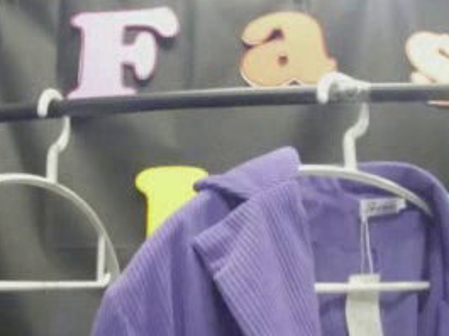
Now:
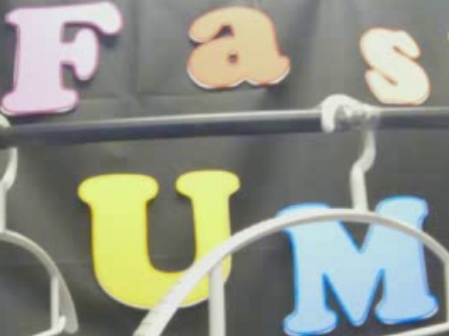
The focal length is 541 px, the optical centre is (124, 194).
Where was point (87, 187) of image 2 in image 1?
[143, 178]
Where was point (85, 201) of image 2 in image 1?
[141, 190]
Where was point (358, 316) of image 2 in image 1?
hidden
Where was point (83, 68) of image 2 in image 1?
[143, 68]
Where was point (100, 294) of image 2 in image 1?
hidden
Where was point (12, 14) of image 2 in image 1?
[77, 18]
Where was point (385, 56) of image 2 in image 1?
[430, 59]
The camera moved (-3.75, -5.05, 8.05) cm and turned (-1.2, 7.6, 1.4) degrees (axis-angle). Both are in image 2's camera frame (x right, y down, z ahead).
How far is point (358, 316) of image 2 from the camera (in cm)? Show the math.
Same point in image 1: hidden, so can't triangulate
Estimated depth ≈ 93.1 cm
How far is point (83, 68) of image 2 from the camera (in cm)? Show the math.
Same point in image 1: (143, 68)
Lens distortion: too large to triangulate
Estimated depth ≈ 123.9 cm
